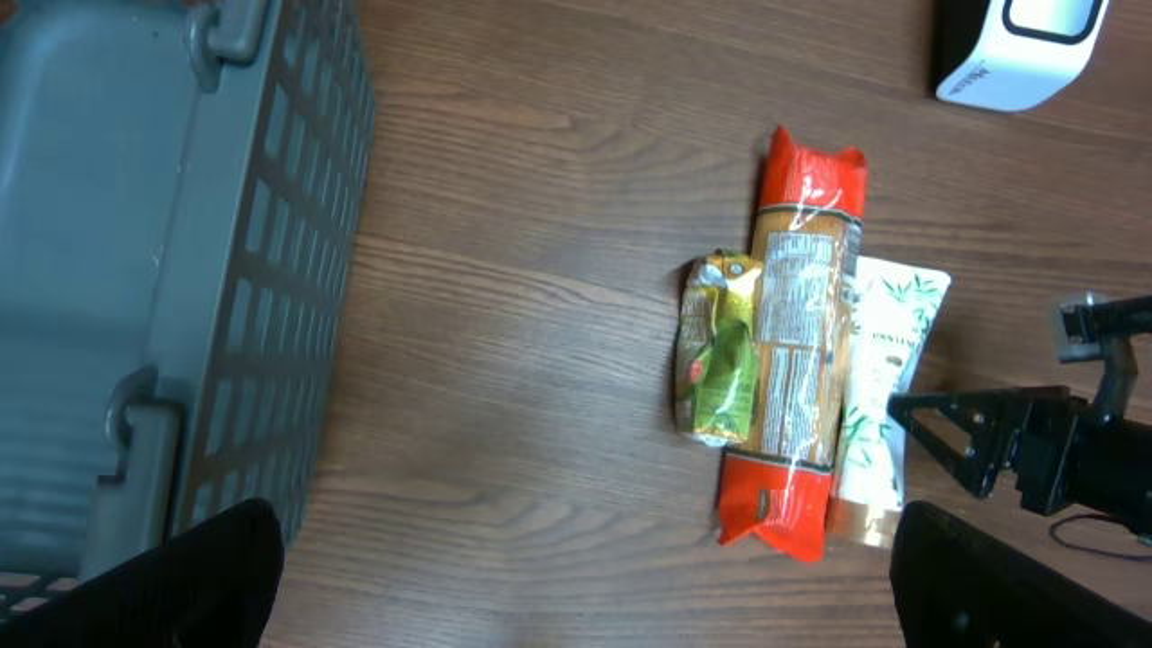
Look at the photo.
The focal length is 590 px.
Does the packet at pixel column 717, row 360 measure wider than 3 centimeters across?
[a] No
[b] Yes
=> b
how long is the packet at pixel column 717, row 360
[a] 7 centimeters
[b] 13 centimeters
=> b
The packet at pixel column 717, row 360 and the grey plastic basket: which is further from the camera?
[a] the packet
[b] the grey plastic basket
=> a
